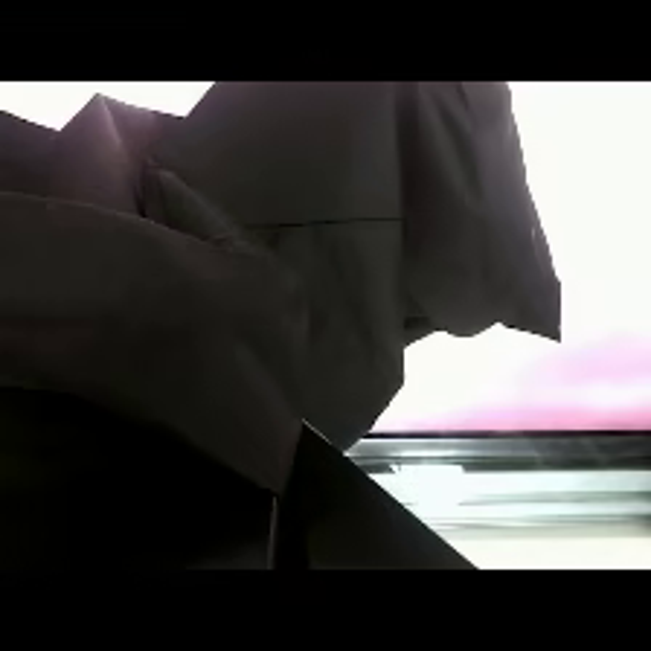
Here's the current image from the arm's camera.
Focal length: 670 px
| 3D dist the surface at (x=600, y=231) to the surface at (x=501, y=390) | 10.1 centimeters |
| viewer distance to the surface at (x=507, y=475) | 40.0 centimeters |
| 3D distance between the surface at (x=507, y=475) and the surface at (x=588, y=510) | 5.7 centimeters |
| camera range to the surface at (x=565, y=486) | 40.4 centimeters |
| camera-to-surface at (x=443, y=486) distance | 40.1 centimeters |
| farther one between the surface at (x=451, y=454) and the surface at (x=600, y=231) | the surface at (x=451, y=454) |
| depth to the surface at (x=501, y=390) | 38.4 centimeters |
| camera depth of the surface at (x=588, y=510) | 40.7 centimeters |
